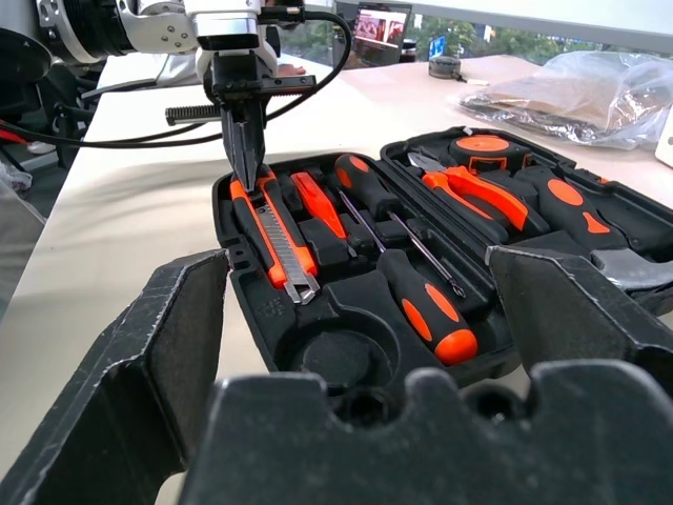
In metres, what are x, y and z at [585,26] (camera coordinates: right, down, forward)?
(0.495, -0.437, 0.808)

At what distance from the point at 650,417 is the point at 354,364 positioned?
0.513 feet

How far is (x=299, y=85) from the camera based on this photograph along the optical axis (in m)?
0.324

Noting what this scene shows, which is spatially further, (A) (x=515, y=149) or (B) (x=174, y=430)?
(A) (x=515, y=149)

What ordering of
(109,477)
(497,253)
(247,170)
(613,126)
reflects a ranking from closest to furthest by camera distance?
(109,477)
(497,253)
(247,170)
(613,126)

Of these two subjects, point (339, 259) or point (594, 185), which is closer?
point (339, 259)

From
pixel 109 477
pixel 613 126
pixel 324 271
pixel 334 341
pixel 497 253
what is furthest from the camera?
pixel 613 126

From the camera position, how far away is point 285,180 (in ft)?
1.111

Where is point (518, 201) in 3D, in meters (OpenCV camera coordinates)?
(0.132, -0.034, 0.294)

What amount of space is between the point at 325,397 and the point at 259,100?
0.301 m

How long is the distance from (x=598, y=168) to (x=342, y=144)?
0.258 meters

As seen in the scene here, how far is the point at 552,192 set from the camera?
0.298 m

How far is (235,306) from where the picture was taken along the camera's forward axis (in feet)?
0.832

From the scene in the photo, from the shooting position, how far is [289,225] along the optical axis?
0.277 meters

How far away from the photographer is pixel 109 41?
0.332 m

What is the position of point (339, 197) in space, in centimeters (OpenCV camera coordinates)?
(0.5, -4.1, 32.8)

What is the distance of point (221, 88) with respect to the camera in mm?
294

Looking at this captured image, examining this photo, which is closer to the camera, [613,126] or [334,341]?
[334,341]

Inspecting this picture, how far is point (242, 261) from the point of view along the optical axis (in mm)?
242

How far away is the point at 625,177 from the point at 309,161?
0.959ft

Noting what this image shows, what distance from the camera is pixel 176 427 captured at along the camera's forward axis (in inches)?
2.53

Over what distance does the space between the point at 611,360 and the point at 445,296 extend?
6.84 inches

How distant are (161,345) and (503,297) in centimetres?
7.6
